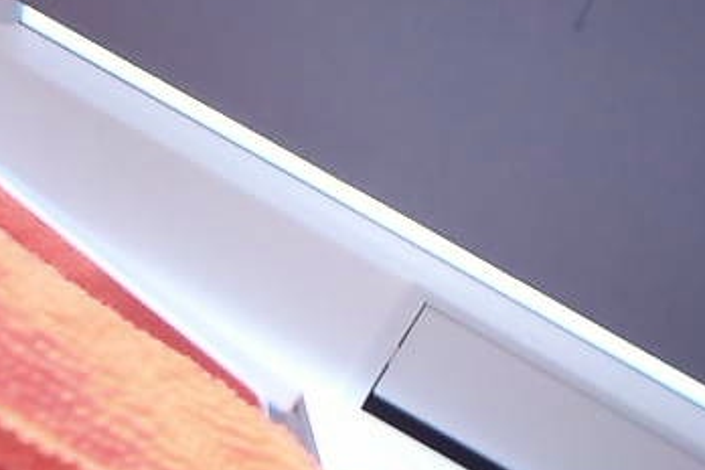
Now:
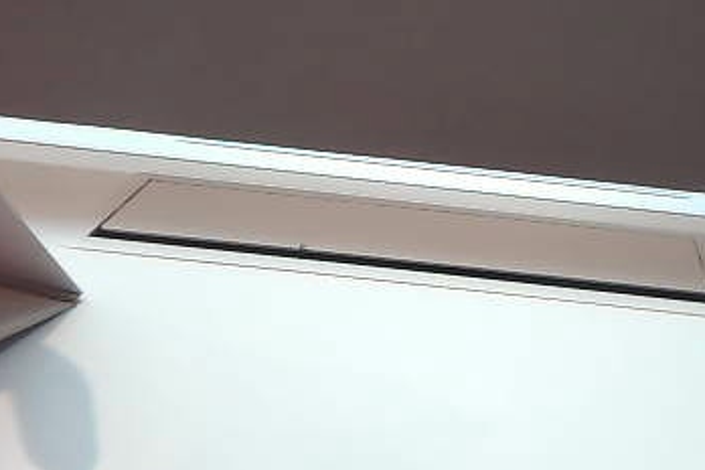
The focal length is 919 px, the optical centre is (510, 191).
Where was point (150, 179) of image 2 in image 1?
[425, 302]
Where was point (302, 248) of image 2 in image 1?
out of view
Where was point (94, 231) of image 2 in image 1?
[368, 401]
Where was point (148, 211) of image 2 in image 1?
[422, 371]
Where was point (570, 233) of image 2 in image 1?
out of view
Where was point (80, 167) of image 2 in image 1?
[354, 251]
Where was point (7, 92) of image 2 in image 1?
[305, 133]
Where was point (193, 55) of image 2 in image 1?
[525, 188]
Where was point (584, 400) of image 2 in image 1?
out of view
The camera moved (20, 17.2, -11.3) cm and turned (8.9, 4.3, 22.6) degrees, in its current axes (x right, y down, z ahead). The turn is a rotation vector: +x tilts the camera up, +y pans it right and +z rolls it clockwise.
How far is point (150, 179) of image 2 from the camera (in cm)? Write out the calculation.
In image 1: (425, 302)
Lens distortion: small
With the camera's turn undone = (425, 302) rotated by (-8.9, -4.3, -22.6) degrees = (433, 488)
Shift in y = 488 - 179 = 309 px
Pixels from centre = 488 - 191 = 297 px
Depth = (focal length * move down - pixels from centre * move ahead) / shift = (919 * 17.2 - 297 * (-11.3)) / 309 = (15806.8 - (-3356.1)) / 309 = 19162.9 / 309 = 62.0 cm
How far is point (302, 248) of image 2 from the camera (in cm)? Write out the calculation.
In image 1: out of view, so can't triangulate
Estimated depth ≈ 55.2 cm
